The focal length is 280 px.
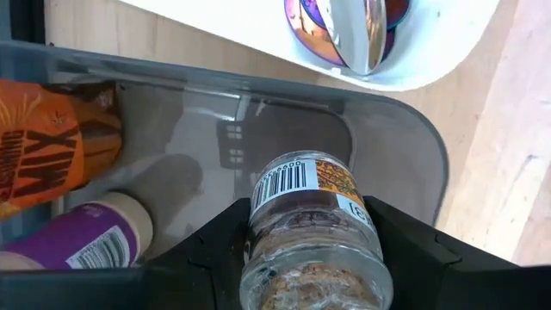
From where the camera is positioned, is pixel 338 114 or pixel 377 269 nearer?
pixel 377 269

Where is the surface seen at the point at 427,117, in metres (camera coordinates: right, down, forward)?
(0.083, -0.022, 0.153)

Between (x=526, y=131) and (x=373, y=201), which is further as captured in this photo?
(x=526, y=131)

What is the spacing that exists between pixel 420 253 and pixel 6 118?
5.51 inches

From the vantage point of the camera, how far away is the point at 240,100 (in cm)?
15.5

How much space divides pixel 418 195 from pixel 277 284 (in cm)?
12.7

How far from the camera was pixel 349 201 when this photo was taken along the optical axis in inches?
3.30

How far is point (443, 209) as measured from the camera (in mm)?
165

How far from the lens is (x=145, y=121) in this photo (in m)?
0.161

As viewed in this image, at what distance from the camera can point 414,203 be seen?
164 mm

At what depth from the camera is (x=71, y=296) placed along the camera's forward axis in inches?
1.41

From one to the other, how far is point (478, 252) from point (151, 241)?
0.177 m

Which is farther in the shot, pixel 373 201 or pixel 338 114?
pixel 338 114

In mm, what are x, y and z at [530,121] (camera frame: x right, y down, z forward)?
(138, -20, 151)

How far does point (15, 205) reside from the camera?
110mm

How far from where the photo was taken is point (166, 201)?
0.173 metres
